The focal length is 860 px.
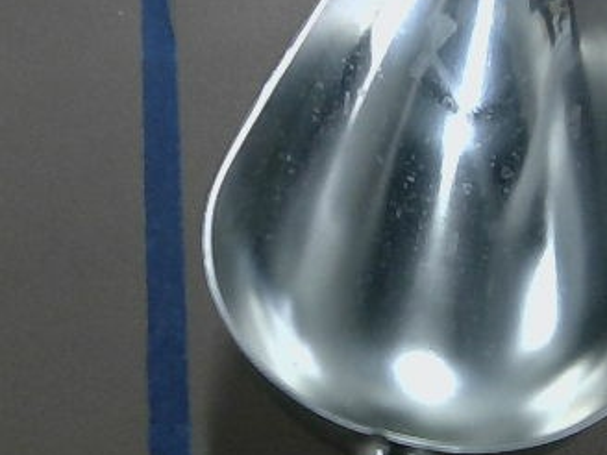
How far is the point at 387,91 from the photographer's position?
22.5 cm

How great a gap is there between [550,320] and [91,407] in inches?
4.39

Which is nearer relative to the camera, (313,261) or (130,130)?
(313,261)

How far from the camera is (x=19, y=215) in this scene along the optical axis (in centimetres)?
22.8

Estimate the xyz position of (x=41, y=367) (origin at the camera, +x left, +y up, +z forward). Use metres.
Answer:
(0.064, -0.034, 0.213)

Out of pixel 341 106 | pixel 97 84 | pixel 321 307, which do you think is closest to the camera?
pixel 321 307

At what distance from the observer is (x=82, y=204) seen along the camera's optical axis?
0.229 m

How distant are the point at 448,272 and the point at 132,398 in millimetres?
82

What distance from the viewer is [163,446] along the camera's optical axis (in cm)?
20.5

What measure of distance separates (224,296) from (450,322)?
53mm

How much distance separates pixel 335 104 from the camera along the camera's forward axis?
0.222m

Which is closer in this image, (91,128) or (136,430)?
(136,430)

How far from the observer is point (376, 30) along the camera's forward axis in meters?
0.231

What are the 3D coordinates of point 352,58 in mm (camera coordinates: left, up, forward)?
(-13, 45, 227)

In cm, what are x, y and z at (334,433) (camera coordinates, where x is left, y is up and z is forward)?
(-0.7, -4.7, 19.4)

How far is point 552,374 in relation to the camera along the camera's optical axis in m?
0.197

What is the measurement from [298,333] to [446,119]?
0.070 metres

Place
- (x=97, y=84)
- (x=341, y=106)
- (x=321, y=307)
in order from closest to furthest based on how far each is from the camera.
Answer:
1. (x=321, y=307)
2. (x=341, y=106)
3. (x=97, y=84)

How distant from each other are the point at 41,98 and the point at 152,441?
0.101 m

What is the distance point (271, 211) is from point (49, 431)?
0.074m

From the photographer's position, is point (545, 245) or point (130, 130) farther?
point (130, 130)

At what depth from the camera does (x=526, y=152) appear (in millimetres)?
217

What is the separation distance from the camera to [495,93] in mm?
224
